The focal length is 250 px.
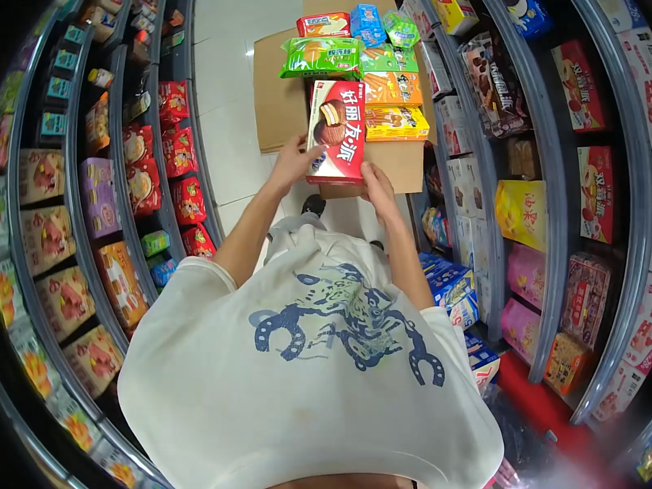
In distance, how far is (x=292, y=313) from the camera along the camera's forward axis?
263mm

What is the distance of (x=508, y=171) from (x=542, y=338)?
537mm

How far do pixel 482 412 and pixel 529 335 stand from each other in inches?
26.42

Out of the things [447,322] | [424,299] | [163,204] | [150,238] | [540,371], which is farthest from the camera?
[163,204]

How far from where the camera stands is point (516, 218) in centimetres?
55.8

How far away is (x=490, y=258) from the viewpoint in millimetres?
742

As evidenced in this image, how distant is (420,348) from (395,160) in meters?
0.511

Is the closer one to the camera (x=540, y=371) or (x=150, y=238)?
(x=540, y=371)

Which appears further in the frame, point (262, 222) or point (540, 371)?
point (540, 371)

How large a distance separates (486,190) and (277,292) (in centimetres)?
70.4

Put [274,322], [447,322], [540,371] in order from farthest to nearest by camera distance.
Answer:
[540,371]
[447,322]
[274,322]

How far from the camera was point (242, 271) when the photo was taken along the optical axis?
403mm

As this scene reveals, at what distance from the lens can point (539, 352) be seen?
0.495 m

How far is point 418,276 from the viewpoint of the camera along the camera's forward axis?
0.423m

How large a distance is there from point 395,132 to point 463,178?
1.464 feet

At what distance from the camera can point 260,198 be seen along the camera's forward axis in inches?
15.90

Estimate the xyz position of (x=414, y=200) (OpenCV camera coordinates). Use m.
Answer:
(0.467, -0.237, 1.258)

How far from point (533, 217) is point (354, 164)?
50.0 cm

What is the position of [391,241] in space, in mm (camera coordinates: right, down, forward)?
(118, -5, 445)

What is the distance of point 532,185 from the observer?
1.564 ft

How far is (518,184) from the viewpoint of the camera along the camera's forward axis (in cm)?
52.9

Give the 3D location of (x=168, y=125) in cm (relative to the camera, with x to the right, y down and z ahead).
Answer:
(-92.2, -66.9, 110.8)
